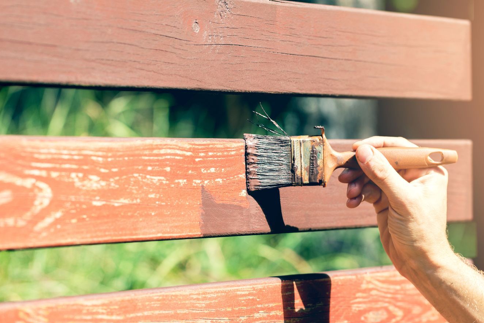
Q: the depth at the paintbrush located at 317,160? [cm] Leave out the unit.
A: 69.8
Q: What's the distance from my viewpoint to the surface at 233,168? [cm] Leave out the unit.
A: 70.6
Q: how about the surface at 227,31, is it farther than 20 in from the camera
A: yes
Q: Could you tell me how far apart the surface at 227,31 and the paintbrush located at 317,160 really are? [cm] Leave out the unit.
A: 16.1
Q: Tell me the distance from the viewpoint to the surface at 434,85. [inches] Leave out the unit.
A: 32.9
